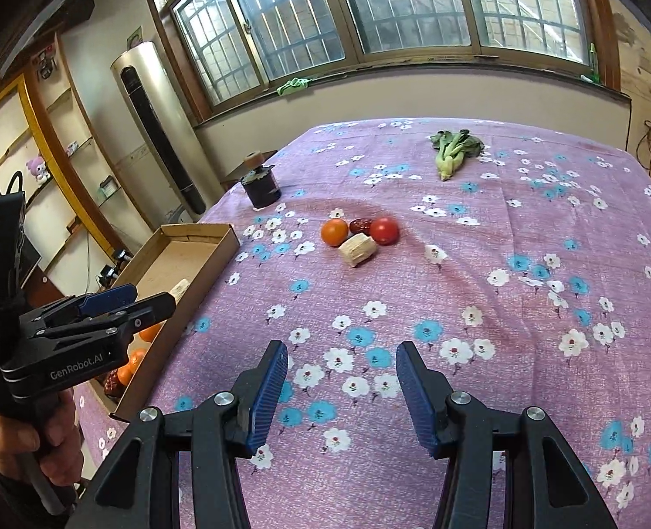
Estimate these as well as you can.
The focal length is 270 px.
which one is more distant the point at (455, 441) or the point at (391, 388)
Answer: The point at (391, 388)
The point at (509, 367): less than 30 centimetres from camera?
Answer: Yes
Please compute the straight-line distance between the point at (324, 89) and the point at (509, 367). (in centimetres) No need to be exact. Write numbers in words.
Answer: One hundred forty-seven centimetres
If you stretched a string from the point at (334, 263) straight to the point at (455, 441), how long would it be? (in centimetres) No need to be exact. Write numbers in words.
Answer: Twenty-four centimetres
